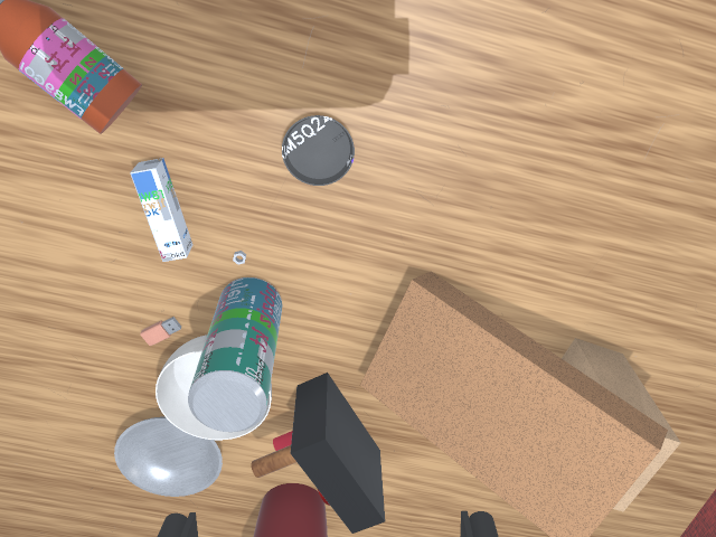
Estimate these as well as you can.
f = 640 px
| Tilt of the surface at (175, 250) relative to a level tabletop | 0° |
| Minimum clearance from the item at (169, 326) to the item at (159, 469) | 70 mm |
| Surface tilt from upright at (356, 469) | 0° |
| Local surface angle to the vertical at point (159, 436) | 90° |
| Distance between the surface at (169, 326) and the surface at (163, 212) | 117 mm |
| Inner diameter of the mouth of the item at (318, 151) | 52 mm |
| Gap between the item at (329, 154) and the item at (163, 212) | 90 mm |
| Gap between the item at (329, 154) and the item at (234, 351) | 95 mm |
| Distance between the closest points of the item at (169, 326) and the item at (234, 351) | 40 mm |
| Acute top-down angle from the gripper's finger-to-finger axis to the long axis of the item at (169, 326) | 27° |
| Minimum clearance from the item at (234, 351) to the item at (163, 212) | 44 mm |
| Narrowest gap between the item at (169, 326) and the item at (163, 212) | 65 mm |
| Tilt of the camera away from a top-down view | 29° |
